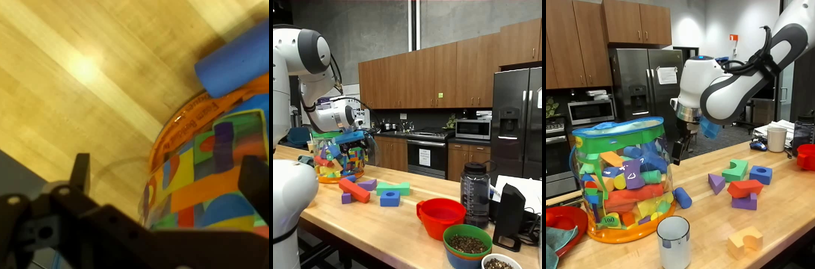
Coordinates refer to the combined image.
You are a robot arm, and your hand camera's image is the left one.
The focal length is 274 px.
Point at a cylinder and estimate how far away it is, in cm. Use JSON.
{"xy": [250, 55], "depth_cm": 20.9}
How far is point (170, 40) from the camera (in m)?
0.254
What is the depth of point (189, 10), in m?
0.236
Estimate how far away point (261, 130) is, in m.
0.207
